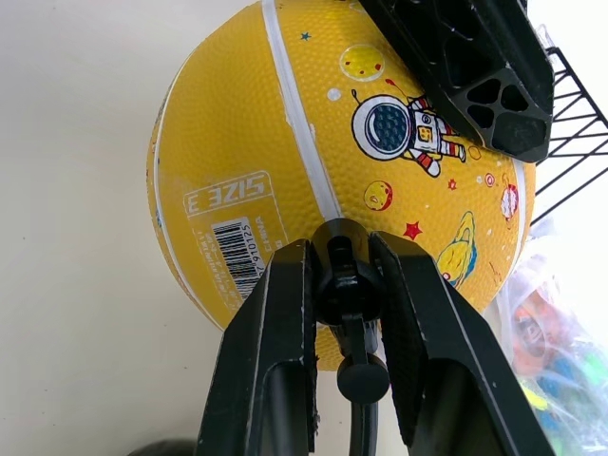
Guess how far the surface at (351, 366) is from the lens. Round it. ~7 centimetres
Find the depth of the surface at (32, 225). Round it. ~18 centimetres
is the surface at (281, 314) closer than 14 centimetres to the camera yes
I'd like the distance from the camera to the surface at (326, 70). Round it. ~10 centimetres
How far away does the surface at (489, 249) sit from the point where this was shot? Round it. ~12 centimetres
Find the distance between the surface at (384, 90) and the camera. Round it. ~10 centimetres
